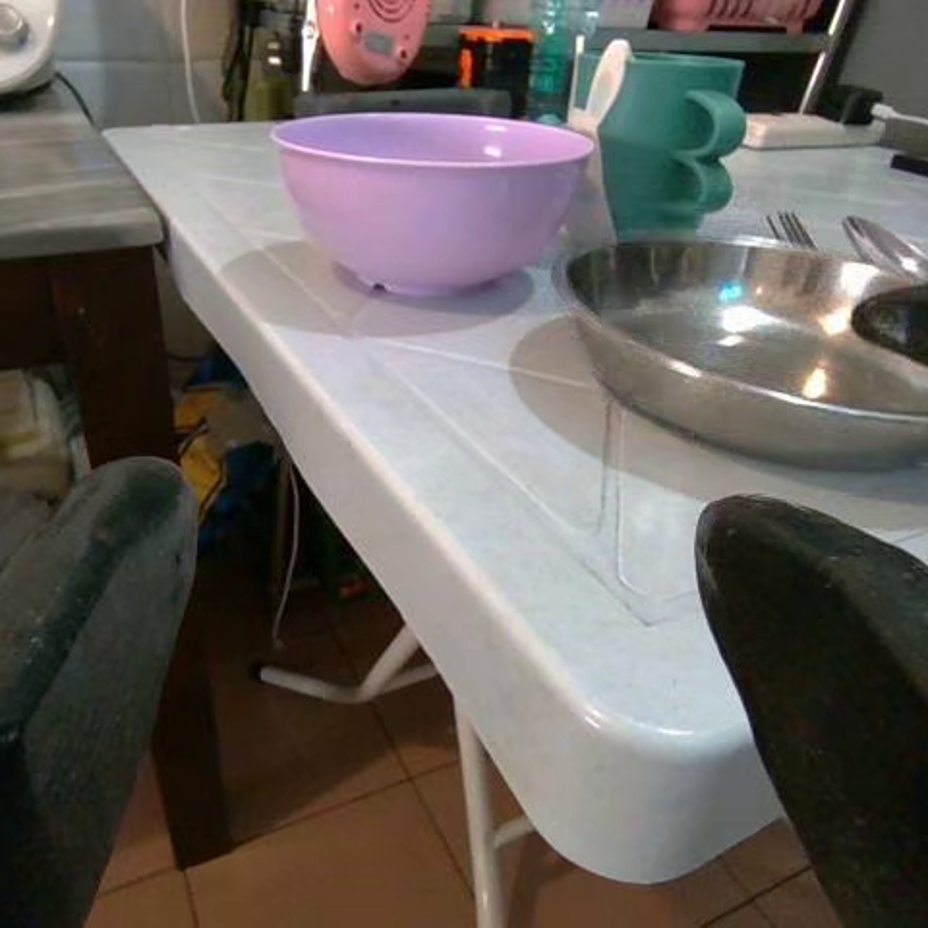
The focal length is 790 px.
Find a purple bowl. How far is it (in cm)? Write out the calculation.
Position in the image: (420, 202)
Endpoints: (296, 203), (569, 203)
Size in pixels = 569 − 296 = 273 px
True size ≈ 11.4 cm
Distance from the camera = focal length × true size / size in pixels = 790 × 11.4 / 273 = 33.0 cm
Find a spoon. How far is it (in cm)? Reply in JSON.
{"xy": [880, 246], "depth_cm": 39.7}
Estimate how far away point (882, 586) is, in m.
0.07
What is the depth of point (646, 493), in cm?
21.9
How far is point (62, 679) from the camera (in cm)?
6.2
